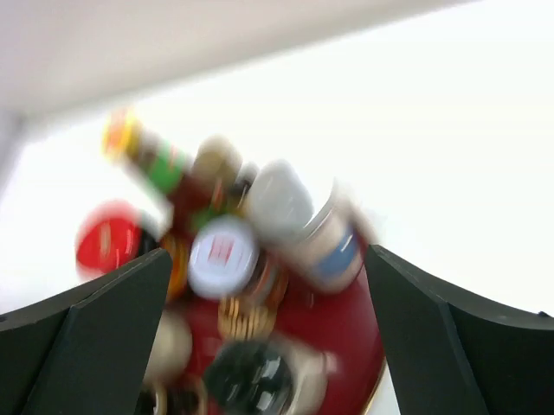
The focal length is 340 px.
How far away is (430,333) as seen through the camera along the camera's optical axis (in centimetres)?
8.7

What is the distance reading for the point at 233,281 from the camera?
283mm

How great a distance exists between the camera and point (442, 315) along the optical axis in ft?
0.262

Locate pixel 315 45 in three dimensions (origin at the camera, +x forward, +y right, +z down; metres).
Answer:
(0.528, 0.058, -0.258)

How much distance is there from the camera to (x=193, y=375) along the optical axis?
35.8 cm

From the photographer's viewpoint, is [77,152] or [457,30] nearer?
[457,30]

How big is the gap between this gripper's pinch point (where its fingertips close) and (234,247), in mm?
151

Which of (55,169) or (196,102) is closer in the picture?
(196,102)

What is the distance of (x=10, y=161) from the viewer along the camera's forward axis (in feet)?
2.481

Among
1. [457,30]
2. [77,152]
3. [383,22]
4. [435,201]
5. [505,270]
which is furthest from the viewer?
[77,152]

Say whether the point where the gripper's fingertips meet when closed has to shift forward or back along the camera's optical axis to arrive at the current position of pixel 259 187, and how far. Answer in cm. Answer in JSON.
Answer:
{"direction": "forward", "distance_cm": 10.9}

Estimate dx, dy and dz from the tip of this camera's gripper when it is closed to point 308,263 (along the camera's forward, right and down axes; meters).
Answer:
(0.125, 0.029, 0.023)

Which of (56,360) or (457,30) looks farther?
(457,30)

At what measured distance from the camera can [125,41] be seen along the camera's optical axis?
53.9cm

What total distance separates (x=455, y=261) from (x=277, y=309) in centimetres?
18.1

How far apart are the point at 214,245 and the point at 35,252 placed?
16.64 inches

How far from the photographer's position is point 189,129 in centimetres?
54.5

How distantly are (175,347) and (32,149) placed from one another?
1.984 ft

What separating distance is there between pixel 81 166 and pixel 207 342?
431 mm

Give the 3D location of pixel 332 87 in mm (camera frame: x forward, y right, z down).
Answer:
(474, 76, -171)

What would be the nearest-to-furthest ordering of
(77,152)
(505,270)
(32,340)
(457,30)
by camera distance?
1. (32,340)
2. (505,270)
3. (457,30)
4. (77,152)

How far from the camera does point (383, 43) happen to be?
1.566 feet

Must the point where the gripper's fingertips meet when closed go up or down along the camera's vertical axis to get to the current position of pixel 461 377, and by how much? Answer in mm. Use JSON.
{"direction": "down", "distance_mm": 17}

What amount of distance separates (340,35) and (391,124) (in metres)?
0.195

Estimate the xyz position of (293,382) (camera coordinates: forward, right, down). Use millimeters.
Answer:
(248, 11, 126)

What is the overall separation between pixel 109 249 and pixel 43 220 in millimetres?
385

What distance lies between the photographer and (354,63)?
0.480 m
